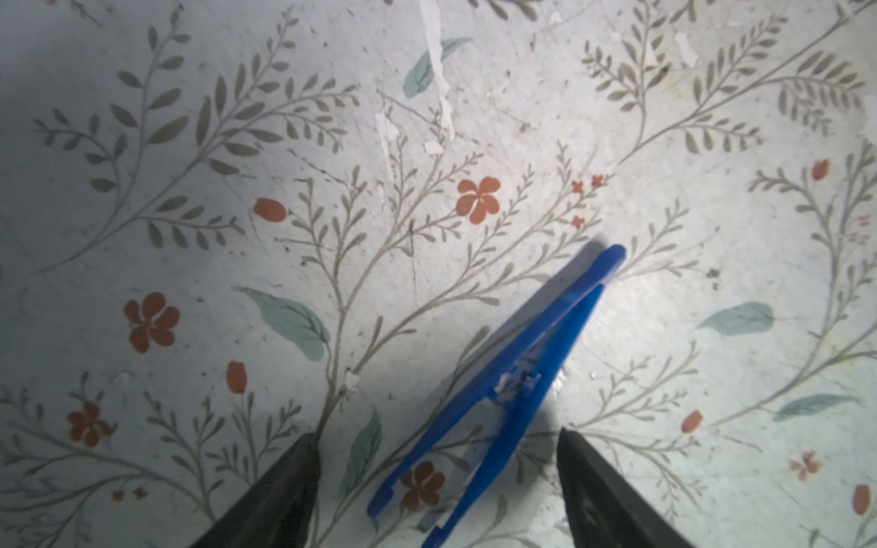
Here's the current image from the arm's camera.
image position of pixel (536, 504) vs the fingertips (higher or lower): Lower.
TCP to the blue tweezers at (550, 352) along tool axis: 13 millimeters.
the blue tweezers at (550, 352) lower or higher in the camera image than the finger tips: Higher.
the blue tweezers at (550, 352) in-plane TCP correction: 35 millimeters right, 25 millimeters up.
